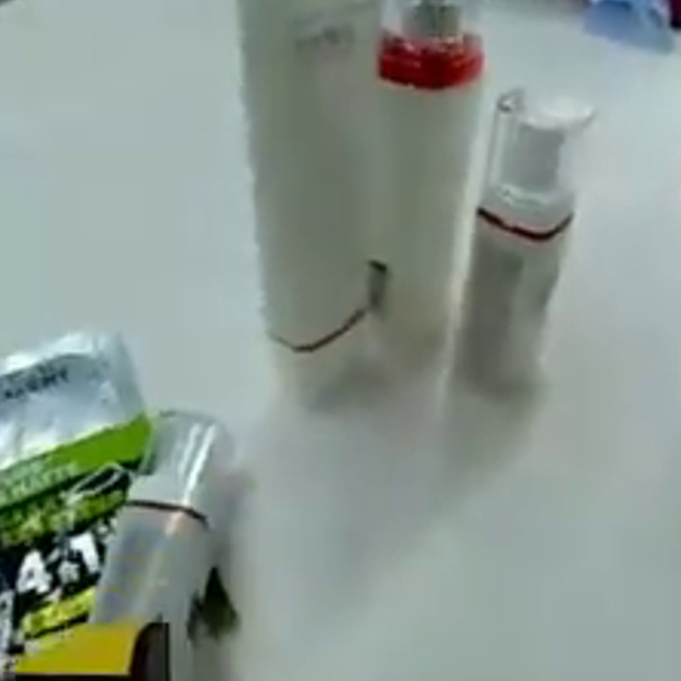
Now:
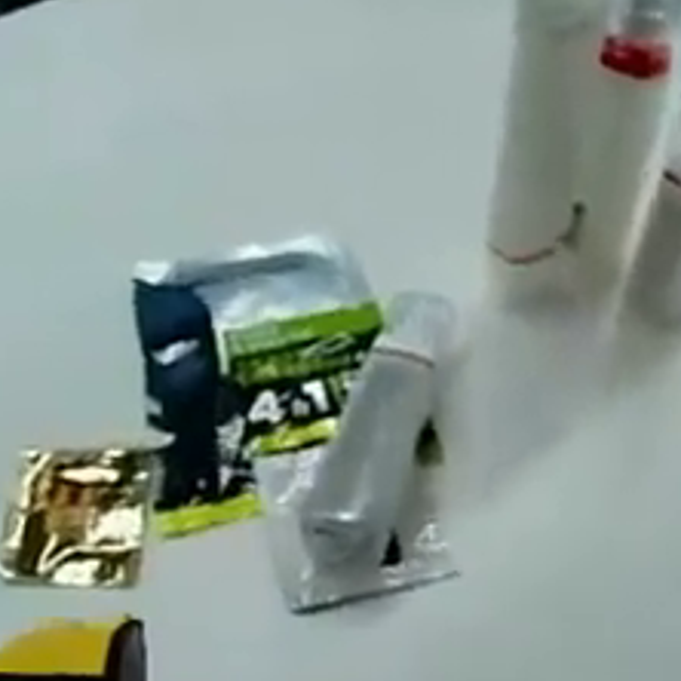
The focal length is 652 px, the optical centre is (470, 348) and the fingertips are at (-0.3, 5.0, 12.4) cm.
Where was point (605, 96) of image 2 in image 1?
[393, 121]
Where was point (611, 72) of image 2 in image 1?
[398, 87]
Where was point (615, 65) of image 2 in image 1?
[401, 79]
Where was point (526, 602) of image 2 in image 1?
out of view
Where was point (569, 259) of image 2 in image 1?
[376, 329]
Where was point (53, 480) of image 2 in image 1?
out of view
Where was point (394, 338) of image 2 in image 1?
[150, 484]
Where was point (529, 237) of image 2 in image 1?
[315, 318]
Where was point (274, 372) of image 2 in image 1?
[38, 526]
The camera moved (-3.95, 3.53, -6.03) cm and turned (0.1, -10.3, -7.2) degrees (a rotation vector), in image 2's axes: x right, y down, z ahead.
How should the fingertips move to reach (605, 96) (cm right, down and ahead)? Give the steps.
Match in image 1: (393, 121)
Lens distortion: too large to triangulate
Depth by eye: about 27.1 cm
Right of the camera: about 6.0 cm
Down from the camera: about -11.2 cm
Offset = (right, down, depth) - fingertips = (6.0, -11.2, 27.1) - (-0.3, 5.0, 12.4) = (6.3, -16.2, 14.7) cm
Between the fingers? no
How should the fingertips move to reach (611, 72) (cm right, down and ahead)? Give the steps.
Match in image 1: (398, 87)
Lens distortion: too large to triangulate
Depth by eye: about 26.4 cm
Right of the camera: about 6.2 cm
Down from the camera: about -12.2 cm
Offset = (right, down, depth) - fingertips = (6.2, -12.2, 26.4) - (-0.3, 5.0, 12.4) = (6.5, -17.2, 14.0) cm
Between the fingers? no
